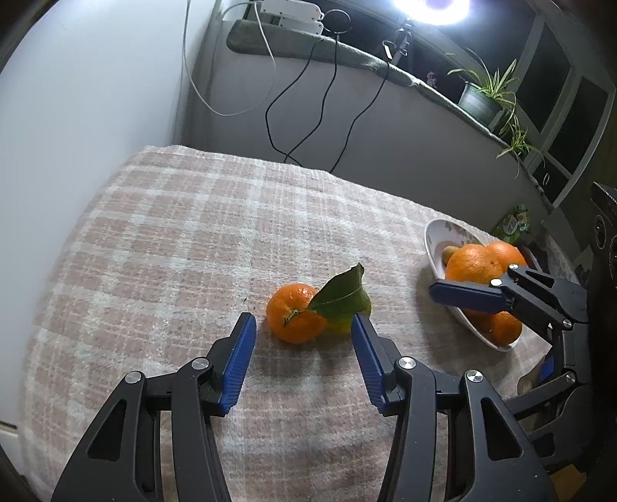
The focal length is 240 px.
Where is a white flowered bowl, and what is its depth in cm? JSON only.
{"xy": [440, 234], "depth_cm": 25.0}
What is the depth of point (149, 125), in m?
0.260
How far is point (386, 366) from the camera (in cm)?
7.5
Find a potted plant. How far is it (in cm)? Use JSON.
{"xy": [481, 105], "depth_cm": 46.0}
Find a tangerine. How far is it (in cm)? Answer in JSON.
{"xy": [292, 323], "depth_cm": 12.9}
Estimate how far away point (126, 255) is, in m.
0.140
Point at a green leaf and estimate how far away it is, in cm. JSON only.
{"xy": [343, 297], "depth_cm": 12.8}
